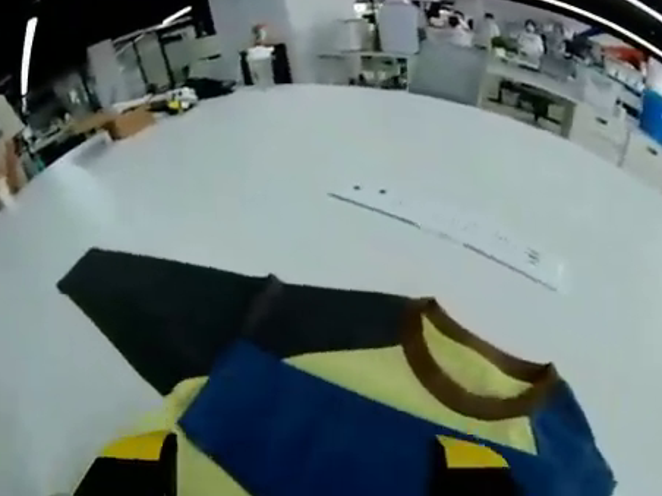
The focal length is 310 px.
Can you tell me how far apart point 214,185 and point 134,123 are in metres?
0.772

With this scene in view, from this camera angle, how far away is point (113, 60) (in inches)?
150.77

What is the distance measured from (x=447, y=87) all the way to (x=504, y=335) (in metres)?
1.580

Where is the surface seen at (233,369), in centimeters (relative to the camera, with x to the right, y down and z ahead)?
(-7.2, 9.0, 21.2)

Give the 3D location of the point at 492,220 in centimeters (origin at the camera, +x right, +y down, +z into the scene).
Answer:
(19.6, -4.0, 34.1)

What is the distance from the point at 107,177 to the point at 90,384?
0.605 metres

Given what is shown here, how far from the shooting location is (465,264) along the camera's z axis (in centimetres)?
28.8

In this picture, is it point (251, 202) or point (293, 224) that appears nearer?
point (293, 224)

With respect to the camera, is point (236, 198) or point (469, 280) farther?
point (236, 198)

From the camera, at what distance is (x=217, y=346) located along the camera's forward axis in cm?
23.2

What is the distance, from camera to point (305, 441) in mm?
168

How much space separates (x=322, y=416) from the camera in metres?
0.181

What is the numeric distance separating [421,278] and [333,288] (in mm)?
82

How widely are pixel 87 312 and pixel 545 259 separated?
523mm

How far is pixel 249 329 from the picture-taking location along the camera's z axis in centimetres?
24.2

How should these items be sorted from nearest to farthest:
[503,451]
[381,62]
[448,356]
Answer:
[503,451] → [448,356] → [381,62]

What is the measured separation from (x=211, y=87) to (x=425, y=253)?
3.956ft

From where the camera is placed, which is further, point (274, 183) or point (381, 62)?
point (381, 62)

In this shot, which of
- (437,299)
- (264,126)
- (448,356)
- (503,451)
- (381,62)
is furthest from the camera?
(381,62)

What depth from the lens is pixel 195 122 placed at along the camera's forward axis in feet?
2.688

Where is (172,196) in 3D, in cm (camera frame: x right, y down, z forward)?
(-25.1, -9.1, 45.1)

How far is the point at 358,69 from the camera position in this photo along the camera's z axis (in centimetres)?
258.4

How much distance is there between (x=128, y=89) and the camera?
431.8cm
